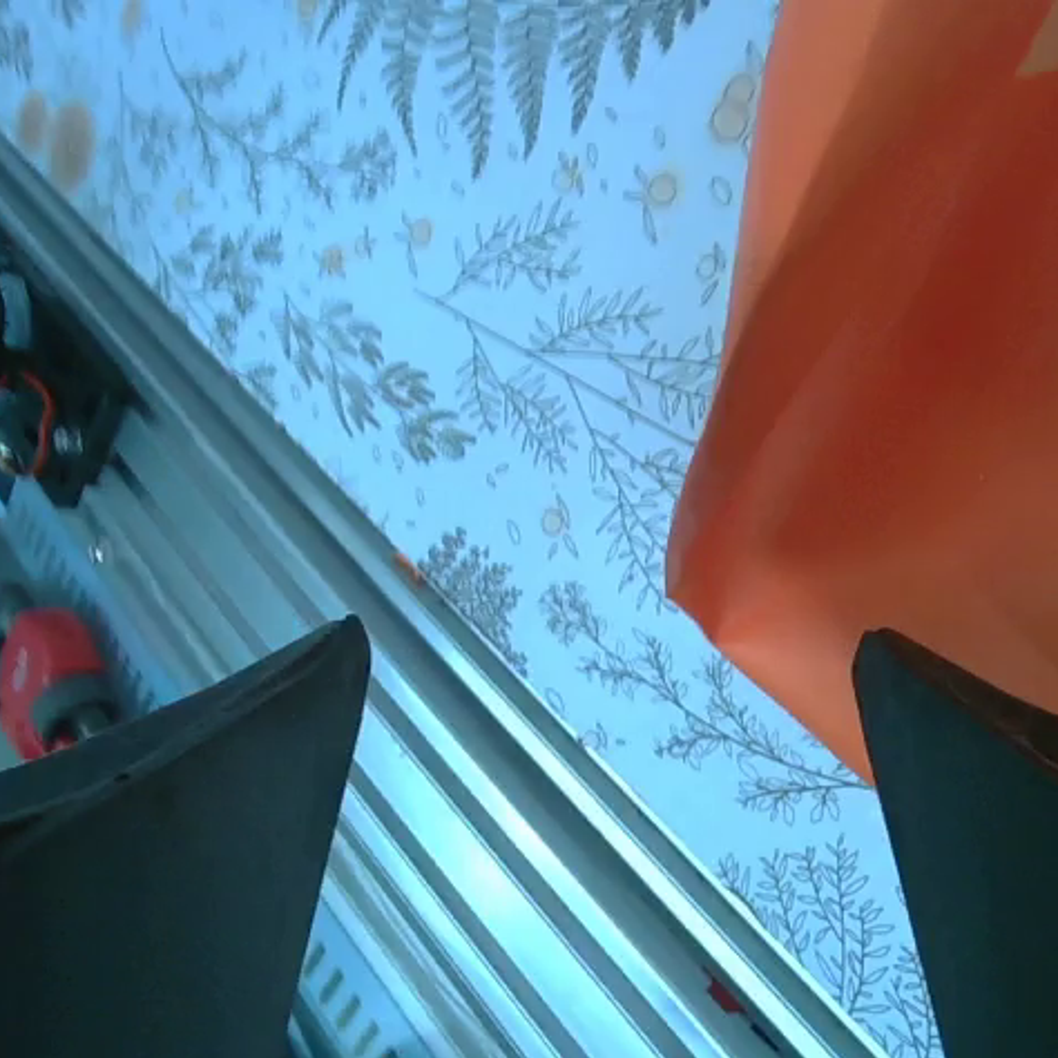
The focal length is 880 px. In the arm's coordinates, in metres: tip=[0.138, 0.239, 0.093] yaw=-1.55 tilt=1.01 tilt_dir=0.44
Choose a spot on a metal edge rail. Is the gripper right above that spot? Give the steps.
Metal edge rail: at (527, 860)
Where the gripper would land: (785, 614)
Error right in the picture: about -0.085 m
Error up in the picture: about -0.078 m
Picture right, in the arm's axes = (cos(yaw), sin(yaw)) = (cos(-1.55), sin(-1.55)) = (0.021, -1.000)
Picture up, in the arm's axes = (-sin(yaw), cos(yaw)) = (1.000, 0.021)
Move = error right * picture right + error up * picture up = -0.085 * (0.021, -1.000) + (-0.078) * (1.000, 0.021) = (-0.080, 0.083) m
Target = tip + move = (0.138, 0.239) + (-0.080, 0.083) = (0.058, 0.322) m
Distance to move = sqrt((-0.080)^2 + 0.083^2) = 0.115 m
Lined up (within 0.02 m)? 0.115 >= 0.02, so no
